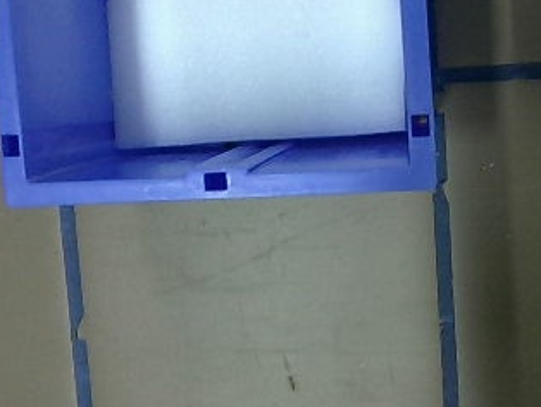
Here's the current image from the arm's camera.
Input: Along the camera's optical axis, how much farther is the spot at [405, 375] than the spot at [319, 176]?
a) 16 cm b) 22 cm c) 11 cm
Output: a) 16 cm
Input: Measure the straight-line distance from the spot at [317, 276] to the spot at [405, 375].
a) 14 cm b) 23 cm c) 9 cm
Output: c) 9 cm
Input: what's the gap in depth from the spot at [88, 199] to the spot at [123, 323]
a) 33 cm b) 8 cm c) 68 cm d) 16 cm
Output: d) 16 cm
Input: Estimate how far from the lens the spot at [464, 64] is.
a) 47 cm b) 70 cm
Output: a) 47 cm
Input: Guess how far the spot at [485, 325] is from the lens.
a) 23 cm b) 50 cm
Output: b) 50 cm
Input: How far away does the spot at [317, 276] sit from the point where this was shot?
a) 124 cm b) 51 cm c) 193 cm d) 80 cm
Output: b) 51 cm
